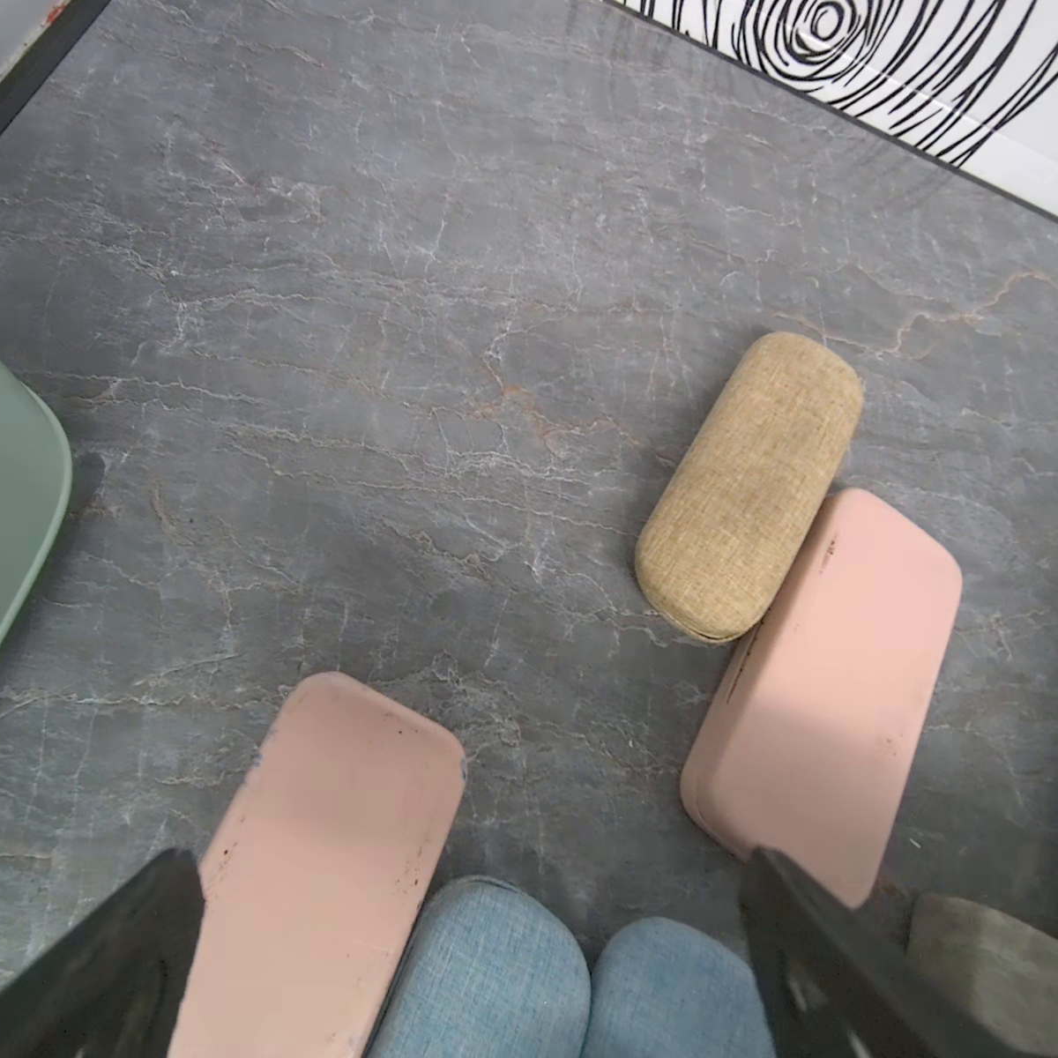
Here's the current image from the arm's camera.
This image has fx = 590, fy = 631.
1. Suppose a toy car drives from the pink case at (832, 679) straight to the photo's left side. Does it have to cross the middle of the photo?
yes
2. Is the pink case at (832, 679) closest to the right or left edge of the photo?
right
